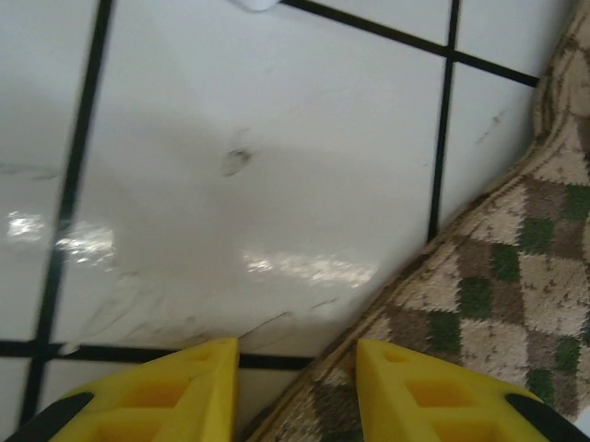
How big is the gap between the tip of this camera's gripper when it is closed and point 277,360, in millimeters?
7

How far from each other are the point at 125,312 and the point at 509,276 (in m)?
0.108

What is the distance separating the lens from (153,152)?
9.0cm

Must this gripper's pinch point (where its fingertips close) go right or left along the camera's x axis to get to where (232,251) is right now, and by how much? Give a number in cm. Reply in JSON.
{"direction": "left", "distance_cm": 1.7}

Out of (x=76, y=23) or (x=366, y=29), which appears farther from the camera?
(x=366, y=29)

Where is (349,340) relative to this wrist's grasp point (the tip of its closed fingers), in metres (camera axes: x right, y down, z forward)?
(0.014, -0.003, 0.004)

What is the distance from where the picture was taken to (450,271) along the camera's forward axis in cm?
10.5

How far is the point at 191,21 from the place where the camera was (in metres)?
0.094

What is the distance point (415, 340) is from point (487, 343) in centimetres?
2.5

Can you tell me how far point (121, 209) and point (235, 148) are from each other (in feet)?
0.105

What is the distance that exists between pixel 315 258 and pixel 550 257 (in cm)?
7.6

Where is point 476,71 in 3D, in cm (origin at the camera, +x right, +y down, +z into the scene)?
(6.0, -5.0, 11.9)

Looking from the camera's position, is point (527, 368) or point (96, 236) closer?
point (96, 236)

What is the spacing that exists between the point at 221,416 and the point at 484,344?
7.9 centimetres

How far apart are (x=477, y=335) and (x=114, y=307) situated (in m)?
0.099

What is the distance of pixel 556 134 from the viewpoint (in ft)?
0.384

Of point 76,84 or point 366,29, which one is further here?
point 366,29

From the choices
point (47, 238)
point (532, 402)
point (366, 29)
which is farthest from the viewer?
point (366, 29)

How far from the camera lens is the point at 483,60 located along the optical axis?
0.393 ft

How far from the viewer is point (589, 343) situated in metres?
0.117

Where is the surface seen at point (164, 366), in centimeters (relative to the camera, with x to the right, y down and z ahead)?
(-2.6, 2.9, 7.4)

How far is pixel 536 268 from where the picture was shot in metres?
0.112

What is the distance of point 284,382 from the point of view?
3.82 inches

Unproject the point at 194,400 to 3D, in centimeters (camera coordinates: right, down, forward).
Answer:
(-1.7, 3.0, 6.2)

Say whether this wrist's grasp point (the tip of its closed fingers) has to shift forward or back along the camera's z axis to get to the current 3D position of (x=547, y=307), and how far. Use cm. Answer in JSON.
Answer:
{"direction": "forward", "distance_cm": 2.0}

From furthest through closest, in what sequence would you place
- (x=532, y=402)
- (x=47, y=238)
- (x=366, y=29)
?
(x=366, y=29), (x=47, y=238), (x=532, y=402)

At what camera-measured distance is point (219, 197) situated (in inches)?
3.71
